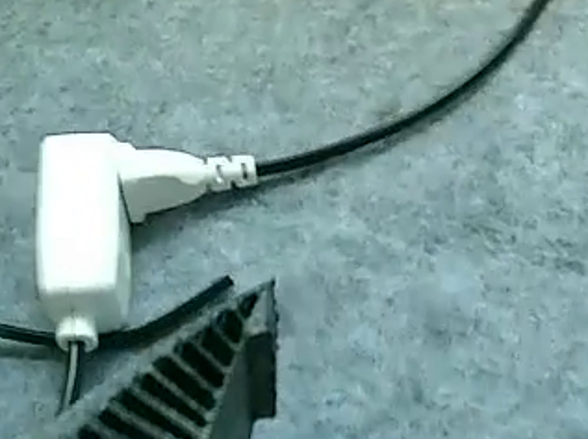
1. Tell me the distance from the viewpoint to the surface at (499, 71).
Roughly 24.5 centimetres from the viewpoint.
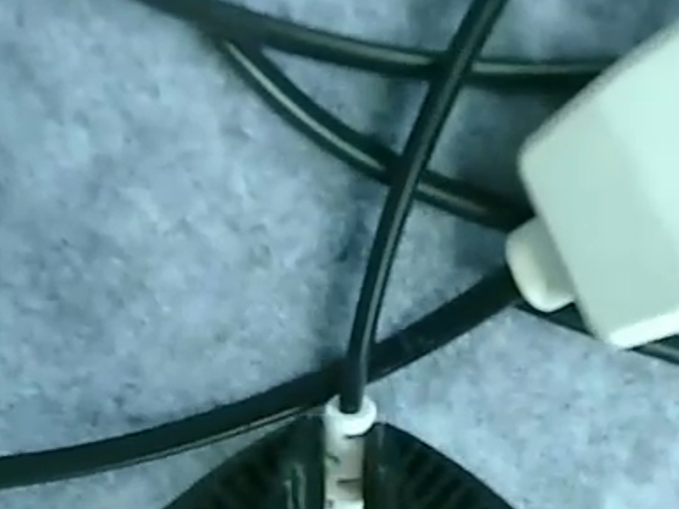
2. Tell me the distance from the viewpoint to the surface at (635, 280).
Roughly 8.6 centimetres from the viewpoint.
